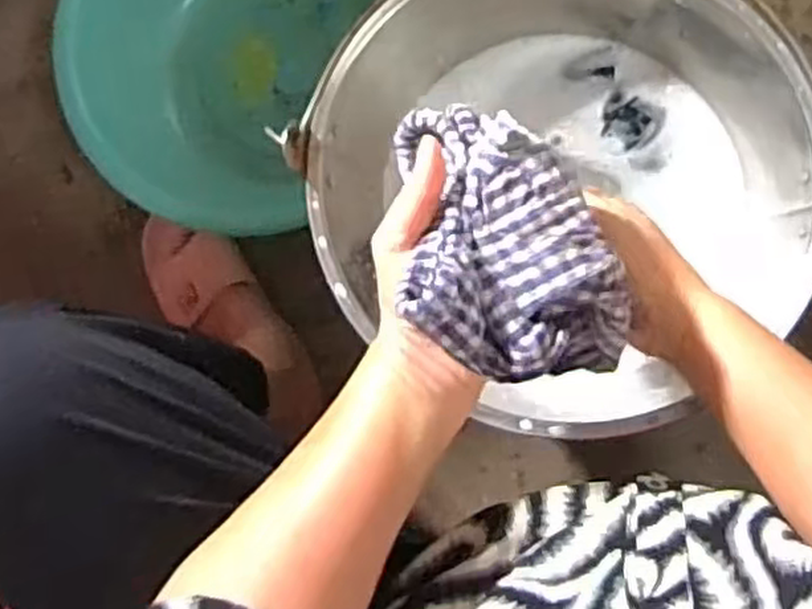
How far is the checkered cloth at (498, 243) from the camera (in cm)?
43.1
